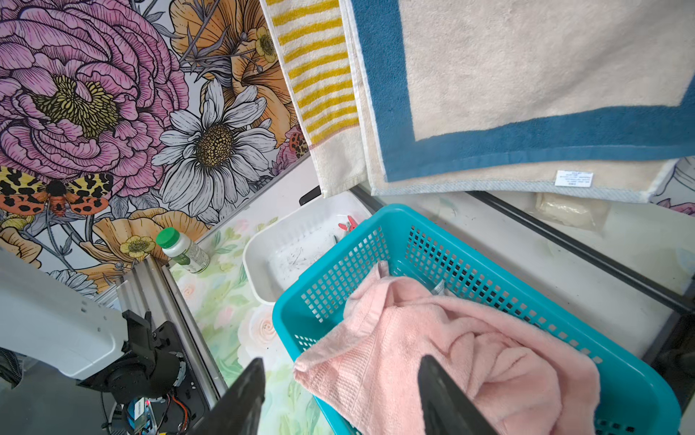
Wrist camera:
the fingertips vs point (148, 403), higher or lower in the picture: higher
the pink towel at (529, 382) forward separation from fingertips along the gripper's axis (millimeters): 101
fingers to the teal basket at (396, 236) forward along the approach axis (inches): 12
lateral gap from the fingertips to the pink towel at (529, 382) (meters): 0.20 to the right
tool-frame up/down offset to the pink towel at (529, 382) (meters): 0.16 down
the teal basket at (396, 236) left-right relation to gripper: right
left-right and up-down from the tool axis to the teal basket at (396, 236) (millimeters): 92 to the right, 111 down
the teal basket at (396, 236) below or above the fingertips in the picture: above
